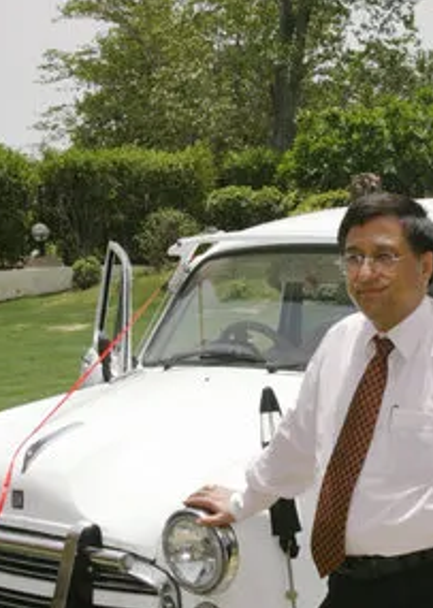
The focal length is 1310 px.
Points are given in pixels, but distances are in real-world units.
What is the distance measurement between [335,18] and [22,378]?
2881 cm

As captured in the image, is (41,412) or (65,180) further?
(65,180)

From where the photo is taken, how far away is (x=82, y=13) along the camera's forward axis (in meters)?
52.8

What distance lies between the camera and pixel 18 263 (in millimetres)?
31048

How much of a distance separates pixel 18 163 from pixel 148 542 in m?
27.1

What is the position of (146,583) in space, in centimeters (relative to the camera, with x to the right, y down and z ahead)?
(-21, 82, 384)

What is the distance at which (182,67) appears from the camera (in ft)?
145

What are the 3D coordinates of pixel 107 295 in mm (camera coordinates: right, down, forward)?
(-449, -34, 5470)

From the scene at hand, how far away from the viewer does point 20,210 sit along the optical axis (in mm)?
30443

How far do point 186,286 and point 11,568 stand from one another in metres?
1.82

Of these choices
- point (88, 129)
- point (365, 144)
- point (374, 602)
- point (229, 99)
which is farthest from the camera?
point (88, 129)

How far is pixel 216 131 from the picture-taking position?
4323 cm

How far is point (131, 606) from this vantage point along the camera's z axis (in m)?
3.90

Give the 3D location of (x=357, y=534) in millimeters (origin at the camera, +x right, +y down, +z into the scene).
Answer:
(343, 562, 3151)

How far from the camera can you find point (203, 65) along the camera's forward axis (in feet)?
144

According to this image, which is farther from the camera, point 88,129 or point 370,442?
point 88,129

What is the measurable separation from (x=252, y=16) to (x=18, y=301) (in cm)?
1644

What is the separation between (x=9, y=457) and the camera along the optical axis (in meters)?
4.47

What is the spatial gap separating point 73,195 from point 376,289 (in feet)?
93.3

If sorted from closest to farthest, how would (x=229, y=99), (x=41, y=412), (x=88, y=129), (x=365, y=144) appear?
(x=41, y=412), (x=365, y=144), (x=229, y=99), (x=88, y=129)

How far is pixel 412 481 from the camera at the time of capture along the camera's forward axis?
3115 millimetres

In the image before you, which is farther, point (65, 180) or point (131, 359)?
point (65, 180)

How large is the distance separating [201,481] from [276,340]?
4.12 ft
